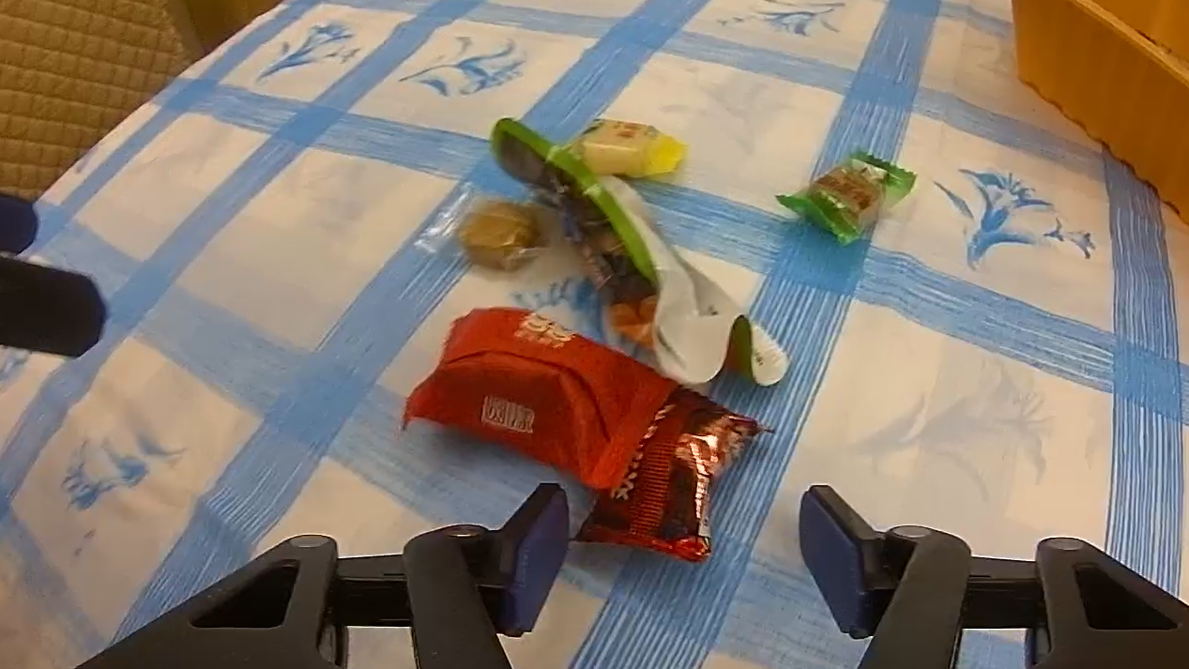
The span of the red snack packet @ [514, 379] along its longest direction is 55 millimetres.
The real width of the red snack packet @ [514, 379] is roughly 33 millimetres.
The camera depth at the red snack packet @ [514, 379] is 165 millimetres.
